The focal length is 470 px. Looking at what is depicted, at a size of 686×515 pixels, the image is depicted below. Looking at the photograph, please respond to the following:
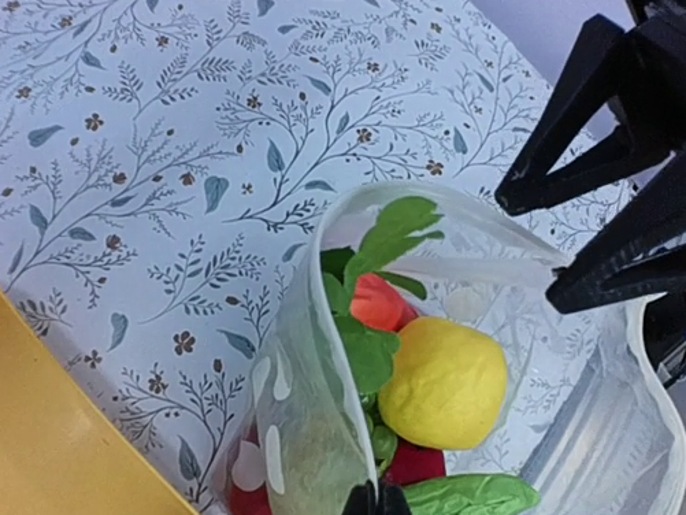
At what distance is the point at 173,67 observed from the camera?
1.265 ft

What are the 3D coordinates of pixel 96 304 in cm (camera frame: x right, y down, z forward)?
(-18.0, 3.3, 30.7)

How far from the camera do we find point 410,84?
46.6 centimetres

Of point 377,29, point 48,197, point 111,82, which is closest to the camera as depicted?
point 48,197

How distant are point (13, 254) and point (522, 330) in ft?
1.439

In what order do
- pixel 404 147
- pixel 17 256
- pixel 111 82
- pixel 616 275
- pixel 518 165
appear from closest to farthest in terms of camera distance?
pixel 616 275, pixel 518 165, pixel 17 256, pixel 111 82, pixel 404 147

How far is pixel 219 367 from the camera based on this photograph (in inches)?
12.69

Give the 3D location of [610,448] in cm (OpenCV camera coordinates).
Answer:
(27.4, 19.8, 40.0)

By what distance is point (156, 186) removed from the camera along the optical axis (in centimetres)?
34.8

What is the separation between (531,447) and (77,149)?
47.1 cm

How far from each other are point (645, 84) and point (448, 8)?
48.3 cm

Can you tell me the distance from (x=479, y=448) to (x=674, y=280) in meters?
0.286

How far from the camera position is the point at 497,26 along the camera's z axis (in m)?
0.595

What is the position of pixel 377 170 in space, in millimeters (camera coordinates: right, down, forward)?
(31, -79, 417)

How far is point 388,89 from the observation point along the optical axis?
0.453m

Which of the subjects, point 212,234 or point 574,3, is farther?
point 574,3

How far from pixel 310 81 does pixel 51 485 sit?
40.4 centimetres

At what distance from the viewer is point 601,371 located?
1.413ft

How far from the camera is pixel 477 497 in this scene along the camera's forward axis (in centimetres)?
20.3

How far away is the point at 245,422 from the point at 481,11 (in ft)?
2.011

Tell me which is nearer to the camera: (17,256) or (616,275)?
(616,275)

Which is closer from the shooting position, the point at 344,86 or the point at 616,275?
the point at 616,275

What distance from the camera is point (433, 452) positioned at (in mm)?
241
